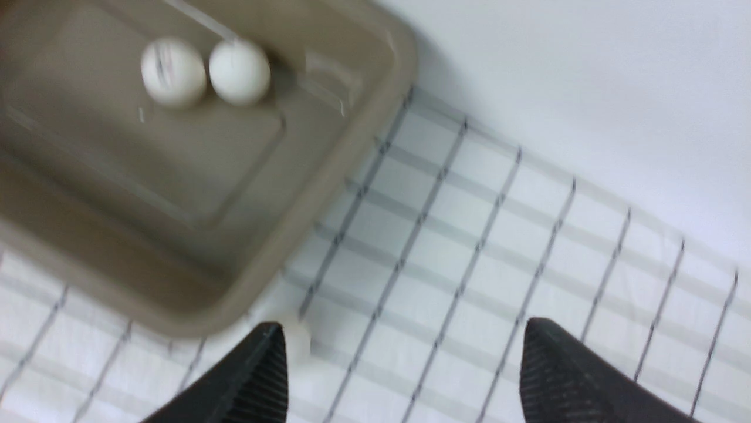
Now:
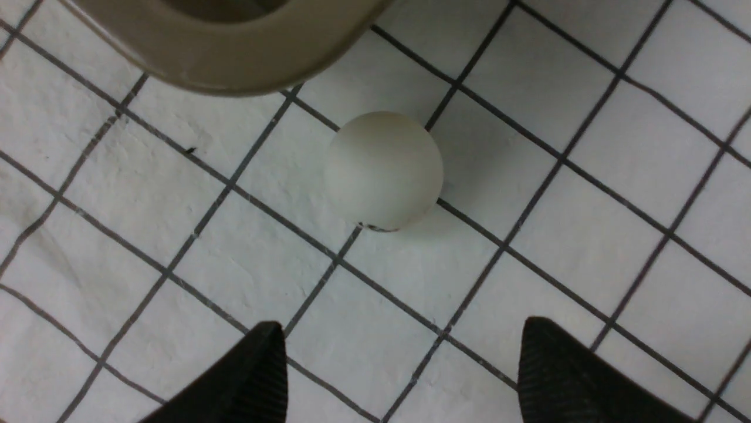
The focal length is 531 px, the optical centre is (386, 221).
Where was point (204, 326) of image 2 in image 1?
out of view
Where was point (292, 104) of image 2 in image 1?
hidden
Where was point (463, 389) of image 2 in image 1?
out of view
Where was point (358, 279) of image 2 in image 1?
out of view
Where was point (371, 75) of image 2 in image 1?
hidden
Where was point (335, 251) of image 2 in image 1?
out of view
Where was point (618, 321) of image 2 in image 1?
out of view
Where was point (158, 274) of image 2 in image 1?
out of view
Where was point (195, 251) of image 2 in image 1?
out of view
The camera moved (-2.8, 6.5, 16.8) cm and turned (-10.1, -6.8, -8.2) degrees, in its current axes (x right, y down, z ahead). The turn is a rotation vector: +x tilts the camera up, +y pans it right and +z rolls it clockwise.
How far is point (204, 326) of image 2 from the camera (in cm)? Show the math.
Same point in image 1: out of view, so can't triangulate
Depth ~ 19.3 cm
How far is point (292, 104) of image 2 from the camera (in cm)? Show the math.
Same point in image 1: hidden, so can't triangulate
Depth ~ 19.7 cm
